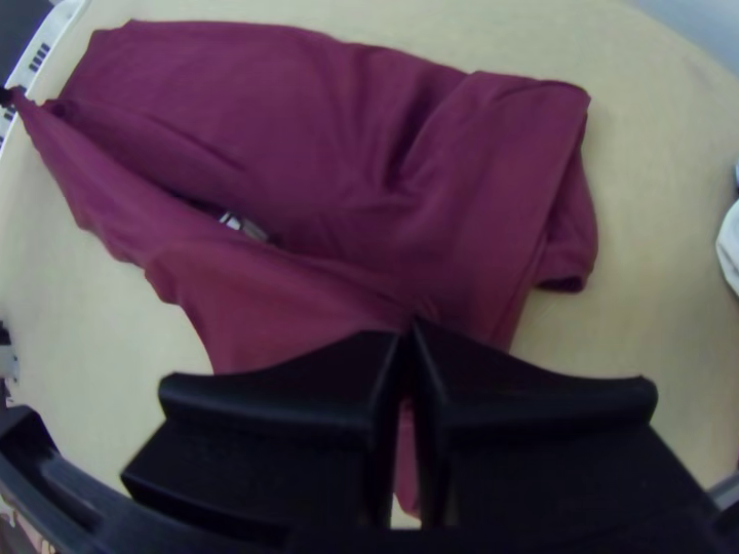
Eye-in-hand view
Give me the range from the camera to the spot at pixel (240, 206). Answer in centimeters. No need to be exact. 21 cm.
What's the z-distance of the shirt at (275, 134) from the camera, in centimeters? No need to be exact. 21 cm.
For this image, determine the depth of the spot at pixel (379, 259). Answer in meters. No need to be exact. 0.19 m.
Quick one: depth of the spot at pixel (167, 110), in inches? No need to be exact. 9 in.
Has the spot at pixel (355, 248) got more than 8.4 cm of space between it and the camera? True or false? True.
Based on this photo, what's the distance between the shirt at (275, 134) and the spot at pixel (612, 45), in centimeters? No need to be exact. 27 cm.
